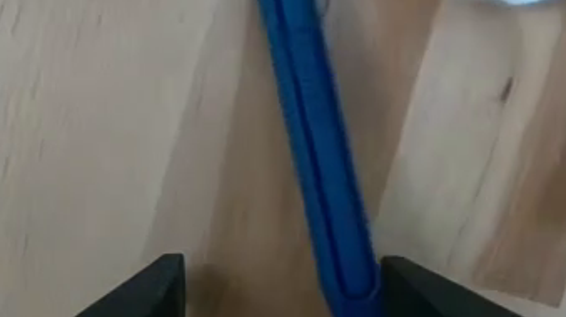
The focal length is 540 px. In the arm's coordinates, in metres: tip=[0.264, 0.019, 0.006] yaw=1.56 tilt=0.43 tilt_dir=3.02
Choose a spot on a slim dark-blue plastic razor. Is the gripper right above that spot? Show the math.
Slim dark-blue plastic razor: at (313, 176)
Where the gripper would land: (283, 289)
Offset right in the picture ≈ 0.005 m
Offset up in the picture ≈ 0.022 m
Picture right, in the arm's axes = (cos(yaw), sin(yaw)) = (cos(1.56), sin(1.56)) = (0.011, 1.000)
Picture up, in the arm's axes = (-sin(yaw), cos(yaw)) = (-1.000, 0.011)
Move = offset right × picture right + offset up × picture up = 0.005 × (0.011, 1.000) + 0.022 × (-1.000, 0.011) = (-0.022, 0.005) m
Target = tip + move = (0.264, 0.019) + (-0.022, 0.005) = (0.242, 0.024) m
Length of the move = √((-0.022)² + 0.005²) = 0.023 m
Lined up (within 0.02 m)? 0.023 ≥ 0.02, so no
